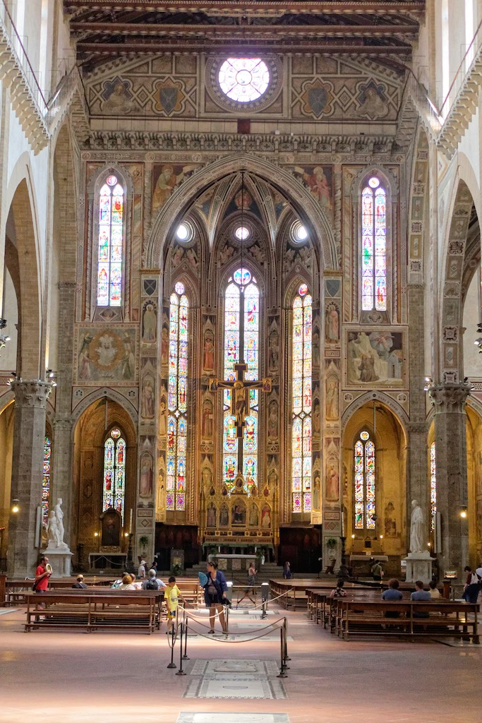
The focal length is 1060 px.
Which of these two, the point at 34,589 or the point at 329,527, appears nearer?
the point at 34,589

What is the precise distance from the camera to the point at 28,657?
46.1ft

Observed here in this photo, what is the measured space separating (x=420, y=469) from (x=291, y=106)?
14.2 m

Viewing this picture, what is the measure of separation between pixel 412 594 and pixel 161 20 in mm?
25419

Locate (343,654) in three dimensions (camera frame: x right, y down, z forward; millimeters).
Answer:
(1464, 4186, 15148)

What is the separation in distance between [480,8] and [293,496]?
23631mm

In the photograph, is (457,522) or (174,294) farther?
(174,294)

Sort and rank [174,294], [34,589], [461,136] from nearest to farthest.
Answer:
[34,589] < [461,136] < [174,294]

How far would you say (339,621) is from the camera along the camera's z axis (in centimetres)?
1853

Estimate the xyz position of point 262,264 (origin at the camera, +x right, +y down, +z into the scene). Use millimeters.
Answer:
(926, -4246, 46312)

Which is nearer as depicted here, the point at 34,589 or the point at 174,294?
the point at 34,589

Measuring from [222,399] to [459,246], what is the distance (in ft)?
57.2

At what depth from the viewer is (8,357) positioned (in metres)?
38.9

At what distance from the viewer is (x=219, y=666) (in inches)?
528

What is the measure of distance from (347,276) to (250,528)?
1076 centimetres

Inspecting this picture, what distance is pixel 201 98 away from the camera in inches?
1554

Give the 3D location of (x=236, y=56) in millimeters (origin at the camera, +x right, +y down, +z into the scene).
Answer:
(-179, -11057, 38344)

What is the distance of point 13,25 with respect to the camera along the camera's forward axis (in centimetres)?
2502

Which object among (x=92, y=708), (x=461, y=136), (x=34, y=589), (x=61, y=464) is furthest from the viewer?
(x=61, y=464)

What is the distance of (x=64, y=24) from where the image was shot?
34.4m

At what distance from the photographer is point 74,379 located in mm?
38156

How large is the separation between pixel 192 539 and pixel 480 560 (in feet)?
36.7

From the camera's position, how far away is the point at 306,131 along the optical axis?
39.2 metres
